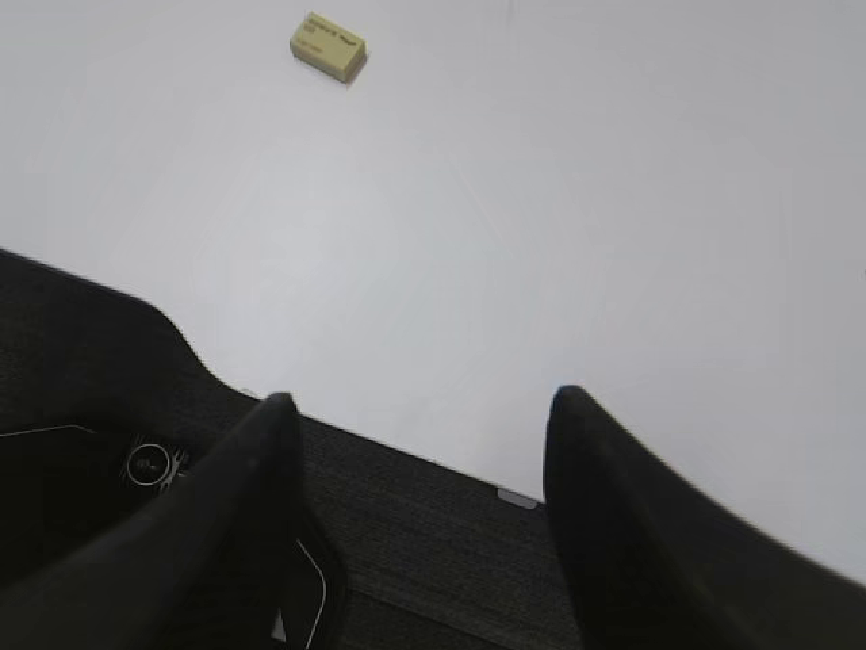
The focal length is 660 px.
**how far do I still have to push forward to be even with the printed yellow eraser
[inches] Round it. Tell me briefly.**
Approx. 10 inches.

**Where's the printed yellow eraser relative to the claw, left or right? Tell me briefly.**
Left, as far as I can tell.

